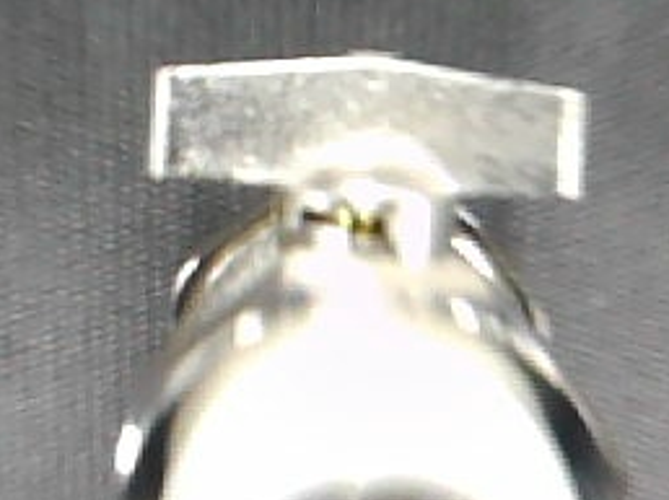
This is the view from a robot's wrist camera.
what depth is the spot at (x=245, y=400) at -> 12.2 cm
What depth does the camera see the spot at (x=509, y=115) at? -> 15.7 cm
Please give distance of the spot at (x=499, y=384) from the spot at (x=509, y=115). -> 4.5 cm
Is the spot at (x=247, y=16) at less than 40 cm from the camera? -> Yes
